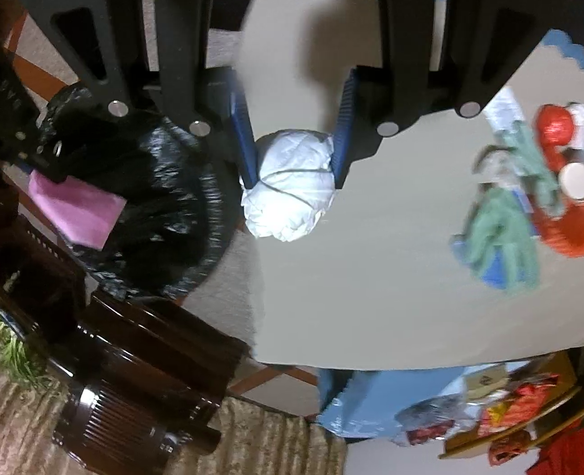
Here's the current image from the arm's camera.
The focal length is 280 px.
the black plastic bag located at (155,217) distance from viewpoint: 46 cm
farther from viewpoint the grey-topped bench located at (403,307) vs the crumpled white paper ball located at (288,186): the grey-topped bench
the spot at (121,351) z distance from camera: 97 cm
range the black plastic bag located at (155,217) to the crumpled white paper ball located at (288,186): 42 cm
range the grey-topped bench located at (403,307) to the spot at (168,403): 159 cm
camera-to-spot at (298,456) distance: 176 cm
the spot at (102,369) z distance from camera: 121 cm
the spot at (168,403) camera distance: 133 cm
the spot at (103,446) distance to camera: 98 cm
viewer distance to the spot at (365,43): 21 cm
